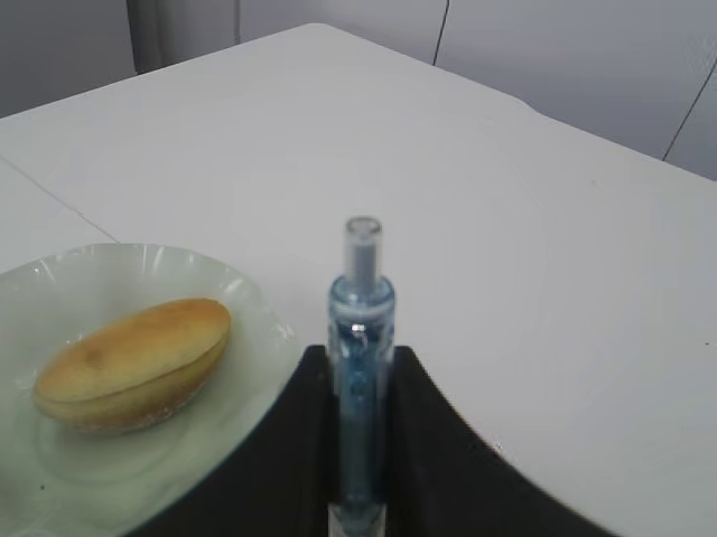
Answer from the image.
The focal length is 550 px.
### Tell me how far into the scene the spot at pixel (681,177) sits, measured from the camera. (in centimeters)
Approximately 75.0 centimeters

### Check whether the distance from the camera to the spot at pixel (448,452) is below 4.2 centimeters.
No

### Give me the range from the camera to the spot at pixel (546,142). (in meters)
Approximately 0.789 meters

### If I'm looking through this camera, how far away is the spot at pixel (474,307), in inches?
Approximately 19.7 inches

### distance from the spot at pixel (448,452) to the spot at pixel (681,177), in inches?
Approximately 31.6 inches

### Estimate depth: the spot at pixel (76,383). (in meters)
Approximately 0.313 meters

